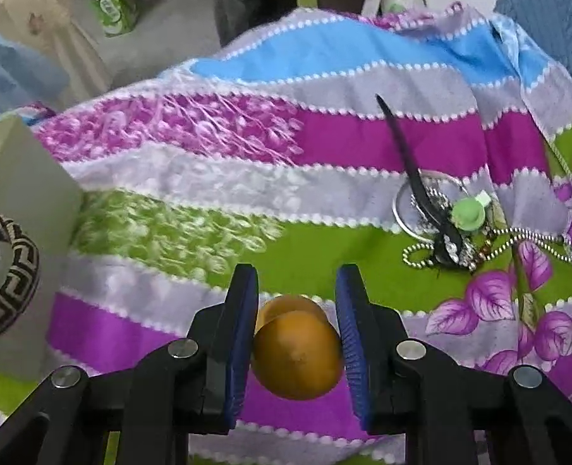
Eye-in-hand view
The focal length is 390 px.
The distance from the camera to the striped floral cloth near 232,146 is 32.3 cm.
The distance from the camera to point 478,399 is 6.8 cm.
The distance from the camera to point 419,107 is 32.1 cm.
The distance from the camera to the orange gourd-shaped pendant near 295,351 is 10.3 cm.
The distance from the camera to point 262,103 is 31.8 cm.
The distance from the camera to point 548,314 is 20.6 cm.
